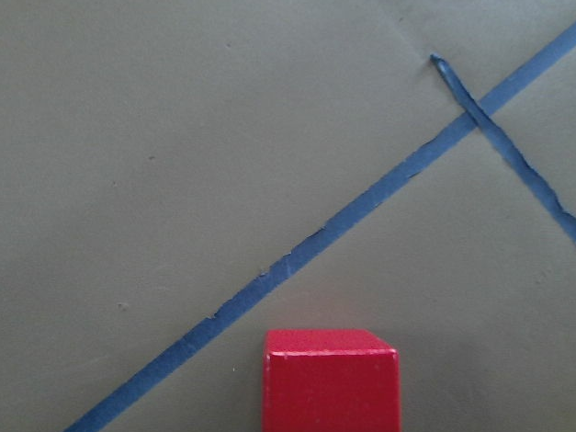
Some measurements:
Depth to the surface at (130, 419), please. (Unit: centimeters)
19.2 cm.

For this image, determine the depth of the surface at (62, 232). (Unit: centimeters)
20.0 cm.

does the camera sit more than 30 cm from the surface at (433, 299)
Nope.

Does the surface at (9, 144) appear closer to the camera than the surface at (316, 351) in this picture?
Nope.

What depth would a depth sensor at the camera report for the surface at (567, 412) in centimeters?
20.2 cm.

distance from camera to the surface at (89, 187) in centimeters?
20.3 cm.

Now find how far the surface at (316, 351) is from the surface at (433, 299). (Unit: centimeters)
7.9 cm.

